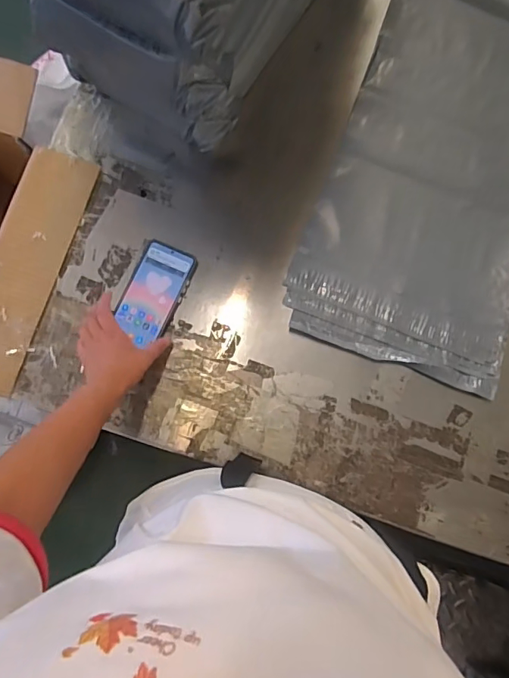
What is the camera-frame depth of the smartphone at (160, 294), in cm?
72.0
